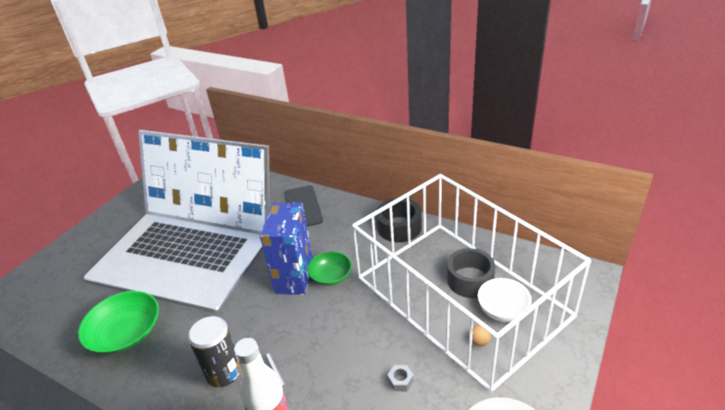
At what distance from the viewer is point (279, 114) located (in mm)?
1558

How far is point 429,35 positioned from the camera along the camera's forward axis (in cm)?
215.7

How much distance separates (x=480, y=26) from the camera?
2153 millimetres

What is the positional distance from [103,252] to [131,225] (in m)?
0.10

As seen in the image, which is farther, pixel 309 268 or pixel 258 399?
pixel 309 268

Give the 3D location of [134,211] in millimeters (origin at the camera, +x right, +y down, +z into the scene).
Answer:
(-591, 17, 1380)

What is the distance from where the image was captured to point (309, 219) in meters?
1.28

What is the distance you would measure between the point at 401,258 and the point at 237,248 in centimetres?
37.5

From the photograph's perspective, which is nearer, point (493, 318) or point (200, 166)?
point (493, 318)

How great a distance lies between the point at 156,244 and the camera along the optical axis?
1.25m

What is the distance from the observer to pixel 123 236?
1303 millimetres

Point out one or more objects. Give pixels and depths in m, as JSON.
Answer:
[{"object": "bowl", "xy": [503, 299], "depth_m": 1.046}, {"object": "ball", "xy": [480, 336], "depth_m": 0.947}, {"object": "phone", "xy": [309, 203], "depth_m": 1.332}, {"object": "nut", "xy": [400, 371], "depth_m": 0.929}]

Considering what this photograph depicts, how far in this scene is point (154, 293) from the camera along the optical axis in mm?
1125

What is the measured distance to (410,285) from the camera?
3.609ft

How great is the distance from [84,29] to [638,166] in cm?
254.5

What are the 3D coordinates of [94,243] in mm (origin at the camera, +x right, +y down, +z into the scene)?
(-651, 92, 1291)

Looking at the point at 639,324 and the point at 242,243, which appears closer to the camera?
the point at 242,243

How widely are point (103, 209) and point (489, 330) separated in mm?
1067
